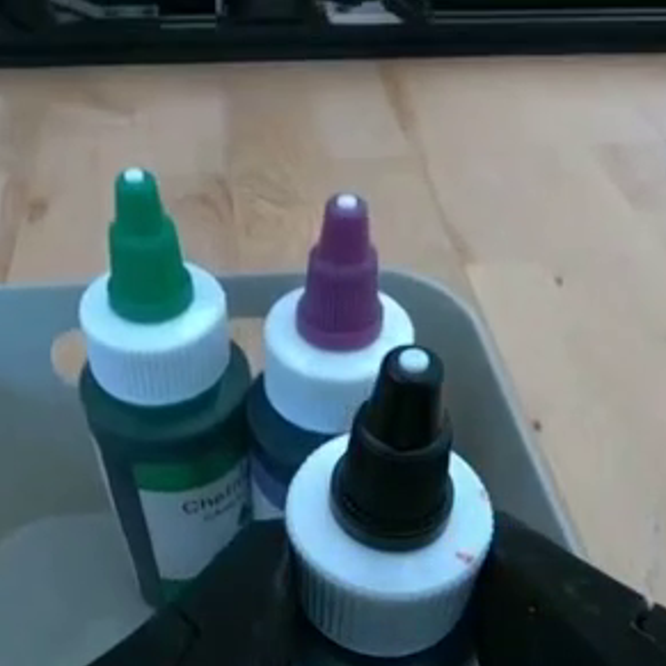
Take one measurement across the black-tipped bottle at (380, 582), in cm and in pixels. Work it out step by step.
Physical size ≈ 2.1 cm
Edge pixels: (301, 581), (473, 584)
Apparent size = √((473 - 301)² + (584 - 581)²) = 172 px
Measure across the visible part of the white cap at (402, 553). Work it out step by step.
Physical size ≈ 2.3 cm
Edge pixels: (287, 532), (476, 567)
Apparent size = √((476 - 287)² + (567 - 532)²) = 192 px
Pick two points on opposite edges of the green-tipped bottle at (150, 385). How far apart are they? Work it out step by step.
Physical size ≈ 3.1 cm
Edge pixels: (85, 405), (243, 357)
Apparent size = √((243 - 85)² + (405 - 357)²) = 165 px
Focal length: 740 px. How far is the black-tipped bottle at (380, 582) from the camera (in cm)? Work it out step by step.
Depth = focal length × physical size / apparent size = 740 × 2.1 / 172 = 9.0 cm
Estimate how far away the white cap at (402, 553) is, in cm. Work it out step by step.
Depth = focal length × physical size / apparent size = 740 × 2.3 / 192 = 8.9 cm
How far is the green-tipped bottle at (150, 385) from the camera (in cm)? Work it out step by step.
Depth = focal length × physical size / apparent size = 740 × 3.1 / 165 = 13.9 cm
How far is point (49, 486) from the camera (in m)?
0.21
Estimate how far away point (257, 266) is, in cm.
30.9
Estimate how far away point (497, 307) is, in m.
0.29
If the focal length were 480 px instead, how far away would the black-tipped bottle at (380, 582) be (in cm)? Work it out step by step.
Depth = focal length × physical size / apparent size = 480 × 2.1 / 172 = 5.9 cm
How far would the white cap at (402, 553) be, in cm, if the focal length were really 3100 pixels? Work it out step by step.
Depth = focal length × physical size / apparent size = 3100 × 2.3 / 192 = 37.1 cm
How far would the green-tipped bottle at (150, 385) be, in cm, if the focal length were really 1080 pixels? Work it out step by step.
Depth = focal length × physical size / apparent size = 1080 × 3.1 / 165 = 20.3 cm
